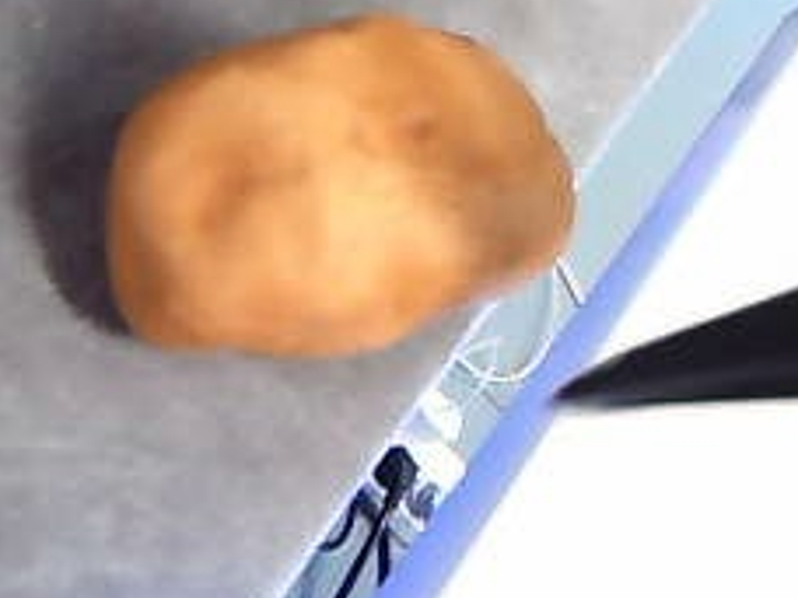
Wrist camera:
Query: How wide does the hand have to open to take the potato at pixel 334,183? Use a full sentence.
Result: The breadth of the potato at pixel 334,183 is about 5.5 cm.
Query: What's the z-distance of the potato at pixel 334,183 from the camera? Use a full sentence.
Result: From the lens, the potato at pixel 334,183 is about 26.0 cm away.
